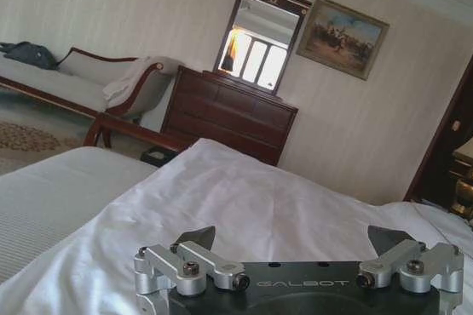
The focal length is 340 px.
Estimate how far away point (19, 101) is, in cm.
315.1
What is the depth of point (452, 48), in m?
3.573
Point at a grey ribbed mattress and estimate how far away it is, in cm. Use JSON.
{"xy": [49, 197], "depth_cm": 104.6}
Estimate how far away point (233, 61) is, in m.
3.490
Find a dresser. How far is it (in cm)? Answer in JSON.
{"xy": [210, 106], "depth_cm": 316.0}
